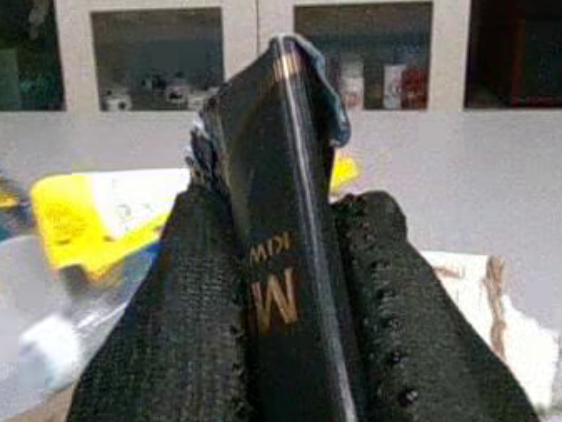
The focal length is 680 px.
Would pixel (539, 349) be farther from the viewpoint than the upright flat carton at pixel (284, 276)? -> Yes.
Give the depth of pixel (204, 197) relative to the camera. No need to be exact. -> Approx. 9 cm.
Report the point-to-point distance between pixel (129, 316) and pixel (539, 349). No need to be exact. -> Approx. 27 cm.
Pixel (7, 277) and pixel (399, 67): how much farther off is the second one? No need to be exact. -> Approx. 86 cm.
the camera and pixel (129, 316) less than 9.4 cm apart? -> Yes.
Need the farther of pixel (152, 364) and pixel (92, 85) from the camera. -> Pixel (92, 85).
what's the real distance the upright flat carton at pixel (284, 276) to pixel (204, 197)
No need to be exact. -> Approx. 2 cm.
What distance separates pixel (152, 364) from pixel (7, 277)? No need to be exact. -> Approx. 38 cm.
